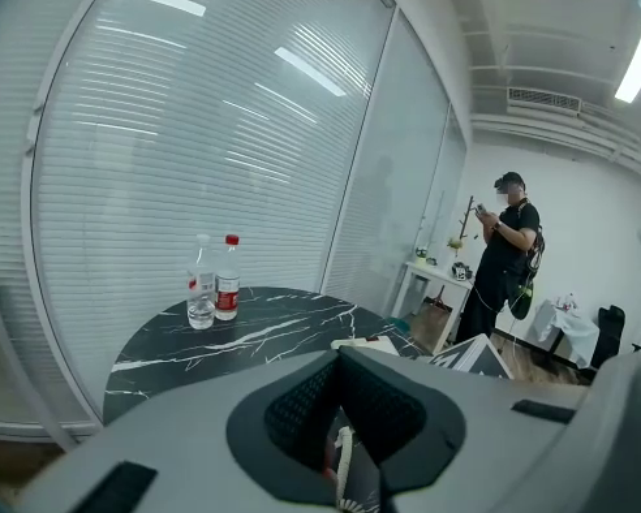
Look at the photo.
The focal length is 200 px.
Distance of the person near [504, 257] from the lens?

1061 mm

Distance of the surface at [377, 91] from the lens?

755 mm

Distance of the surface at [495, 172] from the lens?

1896 mm

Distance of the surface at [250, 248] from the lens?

700 mm

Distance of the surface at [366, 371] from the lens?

81 mm

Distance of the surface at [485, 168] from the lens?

1978 mm

